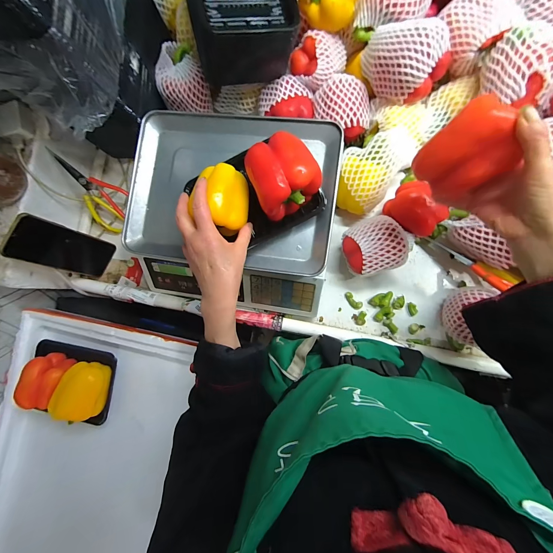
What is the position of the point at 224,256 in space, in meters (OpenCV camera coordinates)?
(-0.066, -0.026, 0.334)

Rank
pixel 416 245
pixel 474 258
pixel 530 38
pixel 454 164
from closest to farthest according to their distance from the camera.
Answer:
pixel 454 164 → pixel 530 38 → pixel 474 258 → pixel 416 245

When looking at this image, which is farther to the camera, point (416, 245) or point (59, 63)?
point (416, 245)

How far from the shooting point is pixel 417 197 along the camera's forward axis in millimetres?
421

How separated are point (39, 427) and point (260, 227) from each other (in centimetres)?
61.6

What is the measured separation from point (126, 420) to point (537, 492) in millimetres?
598

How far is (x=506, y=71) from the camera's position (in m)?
0.348

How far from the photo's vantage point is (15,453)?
52.6cm

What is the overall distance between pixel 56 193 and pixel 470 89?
72.3cm

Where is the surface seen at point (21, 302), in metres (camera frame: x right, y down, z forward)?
(-0.511, 0.052, 0.528)

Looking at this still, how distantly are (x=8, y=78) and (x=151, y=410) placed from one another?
54.5 cm

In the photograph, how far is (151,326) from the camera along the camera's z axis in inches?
21.30

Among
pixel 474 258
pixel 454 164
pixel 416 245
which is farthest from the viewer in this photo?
pixel 416 245

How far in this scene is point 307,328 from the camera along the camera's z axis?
485 mm

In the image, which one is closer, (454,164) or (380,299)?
(454,164)

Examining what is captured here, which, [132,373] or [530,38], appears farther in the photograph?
[132,373]

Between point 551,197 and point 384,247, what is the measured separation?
194 millimetres

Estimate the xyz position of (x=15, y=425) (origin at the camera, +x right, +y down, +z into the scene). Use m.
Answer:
(-0.516, 0.294, 0.520)

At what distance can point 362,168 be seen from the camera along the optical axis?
0.427 metres

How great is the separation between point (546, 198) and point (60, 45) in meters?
0.527

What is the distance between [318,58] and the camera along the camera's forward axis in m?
0.419

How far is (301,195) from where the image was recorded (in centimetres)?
35.7

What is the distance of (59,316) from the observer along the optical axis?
1.727 feet
